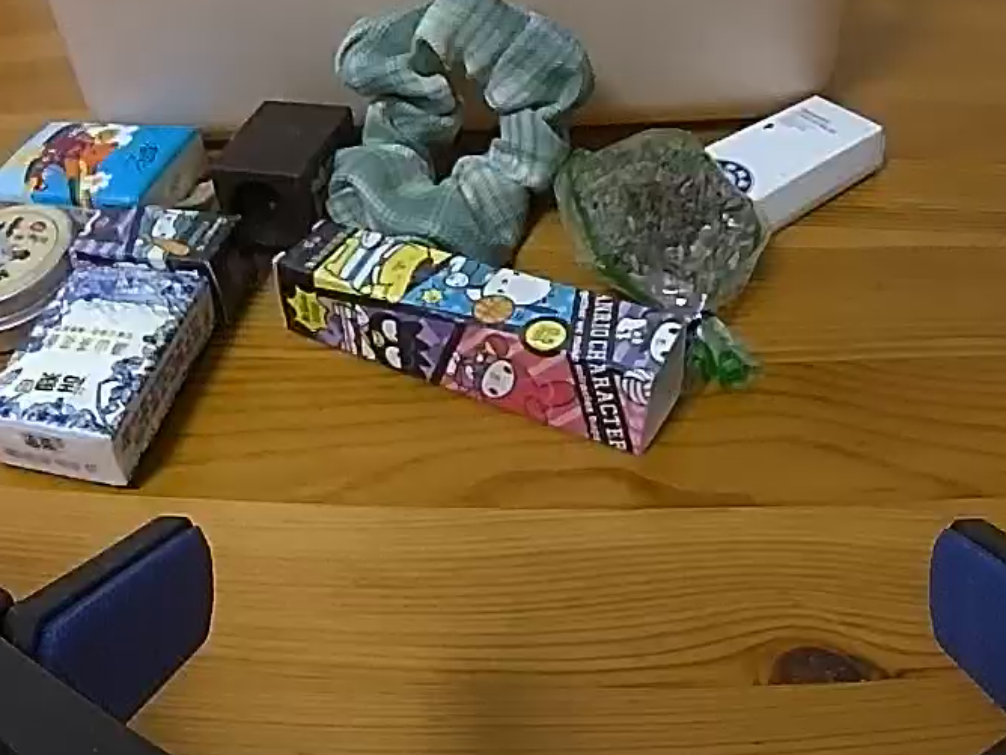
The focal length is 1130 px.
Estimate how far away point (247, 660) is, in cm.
22.6
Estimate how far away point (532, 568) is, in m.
0.244
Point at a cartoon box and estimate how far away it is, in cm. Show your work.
Location: (583, 362)
Endpoints: (457, 390), (498, 267)
Size in pixels = √((498 - 457)² + (390 - 267)²) = 130 px
Real size ≈ 3.3 cm
Distance from the camera = focal length · real size / size in pixels = 1130 · 3.3 / 130 = 28.7 cm
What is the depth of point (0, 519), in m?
0.255
